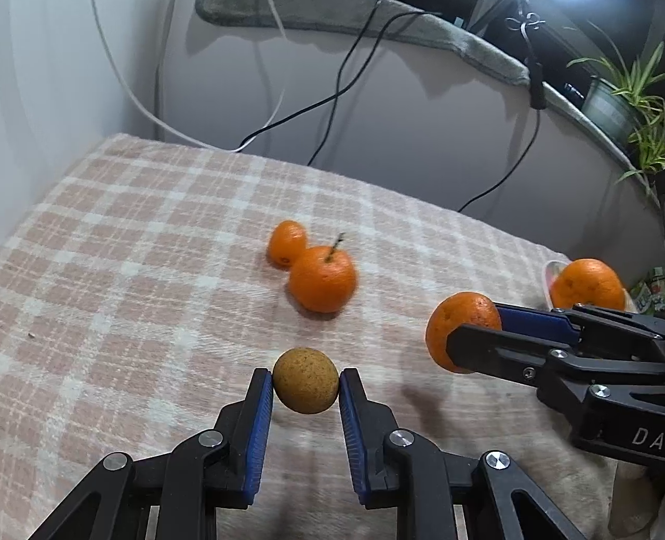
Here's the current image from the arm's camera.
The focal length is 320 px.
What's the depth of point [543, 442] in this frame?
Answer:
15.5 centimeters
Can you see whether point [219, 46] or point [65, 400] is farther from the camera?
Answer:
point [219, 46]
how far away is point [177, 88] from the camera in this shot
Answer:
34.3 centimeters
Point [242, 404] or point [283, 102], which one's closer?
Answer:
point [242, 404]
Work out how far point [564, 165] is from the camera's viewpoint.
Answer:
41.9 centimeters
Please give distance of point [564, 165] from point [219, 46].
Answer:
55.1 centimeters
